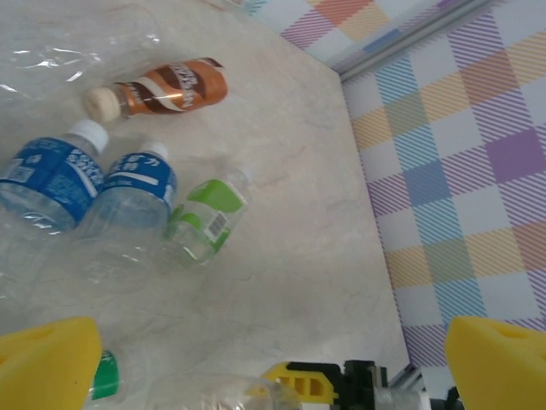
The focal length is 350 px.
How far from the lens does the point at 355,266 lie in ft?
2.21

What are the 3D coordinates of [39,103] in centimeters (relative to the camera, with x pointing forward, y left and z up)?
(30.8, 21.2, 9.2)

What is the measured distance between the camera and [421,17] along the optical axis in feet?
2.50

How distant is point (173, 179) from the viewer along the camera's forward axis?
33.3 centimetres

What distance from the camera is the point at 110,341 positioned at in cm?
30.0

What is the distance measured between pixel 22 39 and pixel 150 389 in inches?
12.31

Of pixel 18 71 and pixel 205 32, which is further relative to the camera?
pixel 205 32

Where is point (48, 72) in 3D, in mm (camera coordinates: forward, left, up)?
(277, 184, 108)

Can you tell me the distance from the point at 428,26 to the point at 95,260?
82.3 cm

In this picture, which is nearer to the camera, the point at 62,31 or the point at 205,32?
the point at 62,31

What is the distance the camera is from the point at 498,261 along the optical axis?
69.2 cm

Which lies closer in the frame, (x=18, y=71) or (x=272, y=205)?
(x=18, y=71)

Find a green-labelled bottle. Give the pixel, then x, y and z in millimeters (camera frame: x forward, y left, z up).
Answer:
[204,216], at (347, 69, -11)

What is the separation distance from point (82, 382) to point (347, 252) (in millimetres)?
614

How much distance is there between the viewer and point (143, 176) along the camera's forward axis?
30.3 cm

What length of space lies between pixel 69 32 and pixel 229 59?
0.29 metres

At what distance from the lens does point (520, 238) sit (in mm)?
671

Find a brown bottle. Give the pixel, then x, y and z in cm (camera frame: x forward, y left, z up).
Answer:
(169, 85), at (36.7, 11.0, 12.7)

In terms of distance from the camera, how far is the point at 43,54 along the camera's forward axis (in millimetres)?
270
